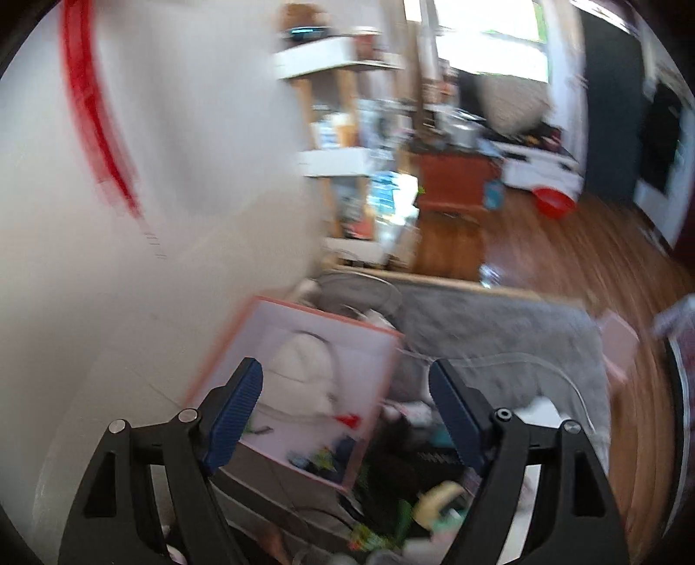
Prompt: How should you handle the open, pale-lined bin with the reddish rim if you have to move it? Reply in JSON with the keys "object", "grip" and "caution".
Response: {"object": "open bin with a reddish rim", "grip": "hold it firmly by the rim or support it from below", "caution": "keep it level so the loose items inside don't spill out"}

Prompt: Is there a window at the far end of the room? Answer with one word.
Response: Yes

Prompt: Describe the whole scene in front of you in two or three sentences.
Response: My two gripper fingers reach over a cluttered area with an open, pale-lined bin and a jumble of small items beside a grey surface. Behind it are white shelves holding assorted things against a pale wall. Further back, a room with a wooden floor leads to a bright window and a dark door.

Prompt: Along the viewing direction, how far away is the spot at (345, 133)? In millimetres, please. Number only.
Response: 515

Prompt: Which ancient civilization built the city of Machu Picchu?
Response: The Inca built Machu Picchu in the 15th century.

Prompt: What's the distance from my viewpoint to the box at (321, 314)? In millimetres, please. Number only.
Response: 510

